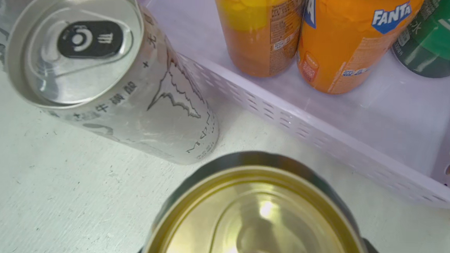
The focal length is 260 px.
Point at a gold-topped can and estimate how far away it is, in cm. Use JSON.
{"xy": [250, 243], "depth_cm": 6.6}
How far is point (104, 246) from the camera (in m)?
0.21
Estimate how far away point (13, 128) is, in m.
0.25
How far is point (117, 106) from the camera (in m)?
0.10
